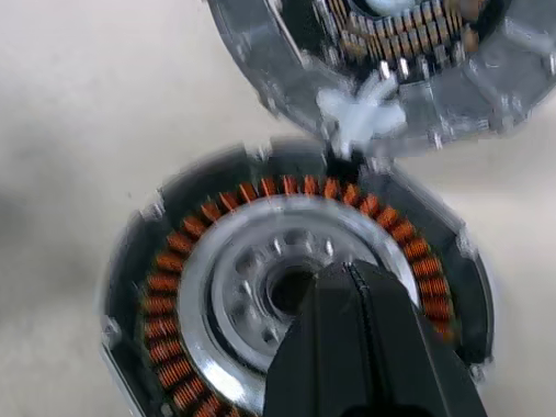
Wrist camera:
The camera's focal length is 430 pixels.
Now find how far point (41, 390) is from point (308, 49). (in cm) Number only. 11.8
Now find how far point (298, 11) is from point (438, 40). (in cm) Number only. 3.7
please estimate depth for point (298, 11)
(in cm) Number only. 11.6
what is distance between point (306, 188) and point (415, 209)
(in cm) Number only. 3.2
